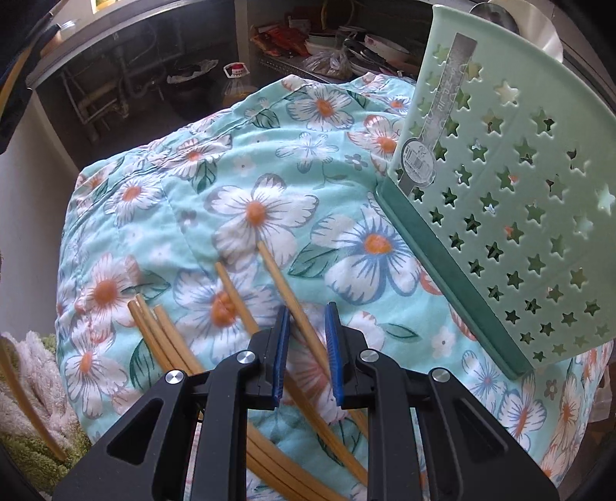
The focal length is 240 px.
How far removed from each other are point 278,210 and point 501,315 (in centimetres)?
15.1

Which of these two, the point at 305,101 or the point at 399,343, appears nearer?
the point at 399,343

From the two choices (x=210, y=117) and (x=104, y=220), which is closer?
(x=104, y=220)

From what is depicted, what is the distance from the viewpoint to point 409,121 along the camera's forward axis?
0.109 metres

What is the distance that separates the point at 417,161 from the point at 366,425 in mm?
145

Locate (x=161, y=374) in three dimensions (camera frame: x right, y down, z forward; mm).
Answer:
(-82, 68, 104)

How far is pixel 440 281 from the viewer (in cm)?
12.7

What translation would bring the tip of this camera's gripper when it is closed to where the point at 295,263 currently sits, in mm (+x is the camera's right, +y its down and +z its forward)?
(-6, -31, 5)

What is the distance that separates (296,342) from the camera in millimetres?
114

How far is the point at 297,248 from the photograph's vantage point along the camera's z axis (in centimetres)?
13.8

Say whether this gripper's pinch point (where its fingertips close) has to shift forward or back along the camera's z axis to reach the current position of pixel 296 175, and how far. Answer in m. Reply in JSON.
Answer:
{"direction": "forward", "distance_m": 0.033}

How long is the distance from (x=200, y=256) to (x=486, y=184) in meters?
0.160

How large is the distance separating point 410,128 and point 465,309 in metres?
0.111

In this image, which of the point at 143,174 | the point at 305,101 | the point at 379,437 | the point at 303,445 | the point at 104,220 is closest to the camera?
the point at 379,437

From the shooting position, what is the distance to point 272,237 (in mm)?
140

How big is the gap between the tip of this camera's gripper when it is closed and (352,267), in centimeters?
3.9

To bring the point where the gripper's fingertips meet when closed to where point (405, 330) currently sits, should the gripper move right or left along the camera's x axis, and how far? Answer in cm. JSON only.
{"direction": "right", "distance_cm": 5.3}

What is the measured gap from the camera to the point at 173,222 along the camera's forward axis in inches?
5.69

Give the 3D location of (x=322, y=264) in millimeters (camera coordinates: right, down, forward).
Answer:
(10, 6, 134)

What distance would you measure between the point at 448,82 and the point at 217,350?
0.175 m

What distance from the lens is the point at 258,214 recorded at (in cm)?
14.8

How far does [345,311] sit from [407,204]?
0.254ft

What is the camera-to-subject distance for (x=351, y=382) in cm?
6.8

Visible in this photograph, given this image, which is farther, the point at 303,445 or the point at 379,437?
the point at 303,445

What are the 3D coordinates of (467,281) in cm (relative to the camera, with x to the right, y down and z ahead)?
(9.3, 1.5, 11.1)

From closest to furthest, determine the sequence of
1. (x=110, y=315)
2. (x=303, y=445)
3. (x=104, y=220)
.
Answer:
(x=303, y=445) → (x=110, y=315) → (x=104, y=220)

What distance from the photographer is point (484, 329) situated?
10.8 centimetres
